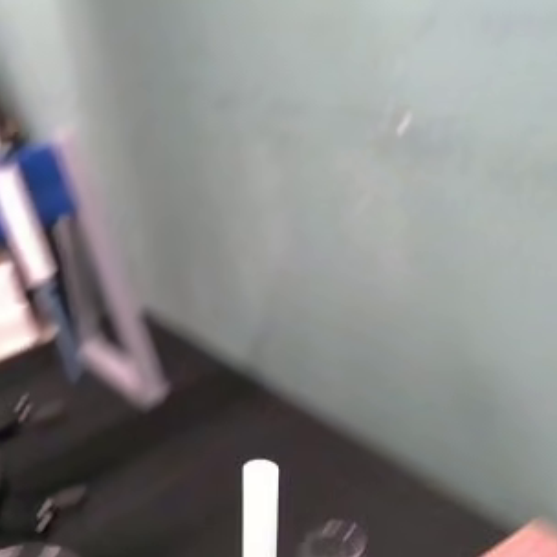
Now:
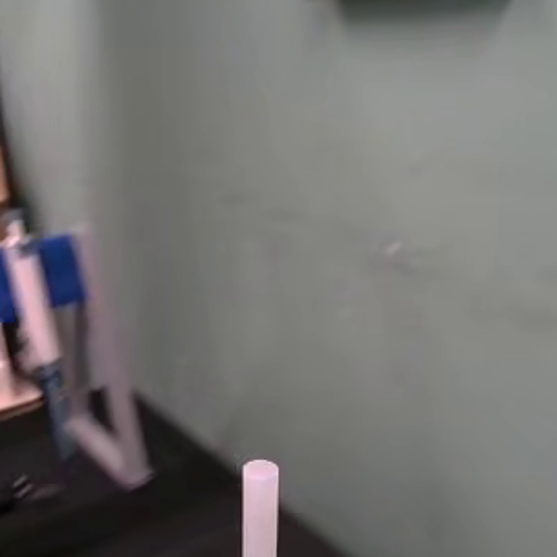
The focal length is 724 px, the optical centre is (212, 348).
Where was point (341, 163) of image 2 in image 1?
[339, 39]
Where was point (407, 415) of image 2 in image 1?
[434, 304]
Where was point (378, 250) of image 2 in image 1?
[387, 129]
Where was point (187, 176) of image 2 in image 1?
[180, 82]
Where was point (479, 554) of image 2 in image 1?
[521, 440]
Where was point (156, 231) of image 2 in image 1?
[156, 148]
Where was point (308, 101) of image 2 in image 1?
out of view
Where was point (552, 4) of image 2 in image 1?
out of view
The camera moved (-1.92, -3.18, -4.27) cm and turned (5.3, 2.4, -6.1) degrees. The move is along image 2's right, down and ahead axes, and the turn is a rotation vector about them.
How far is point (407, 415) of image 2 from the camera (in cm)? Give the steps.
Match in image 1: (434, 304)
Lens distortion: small
With the camera's turn undone = (434, 304) rotated by (-5.3, -2.4, 6.1) degrees = (401, 393)
Disparity in y = 393 − 415 = -22 px
Pixels from centre = 393 − 348 = 45 px
Depth = (focal length × move down − pixels from centre × move ahead) / disparity = (724 × (-3.18) − 45 × (-4.27)) / (-22) = (-2302.32 − (-192.15)) / (-22) = -2110.17 / (-22) = 95.9 cm
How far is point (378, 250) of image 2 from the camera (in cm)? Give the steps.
Match in image 1: (387, 129)
Lens distortion: small
With the camera's turn undone = (387, 129) rotated by (-5.3, -2.4, 6.1) degrees = (370, 219)
Disparity in y = 219 − 250 = -31 px
Pixels from centre = 219 − 348 = -129 px
Depth = (focal length × move down − pixels from centre × move ahead) / disparity = (724 × (-3.18) − (-129) × (-4.27)) / (-31) = (-2302.32 − 550.83) / (-31) = -2853.15 / (-31) = 92.0 cm
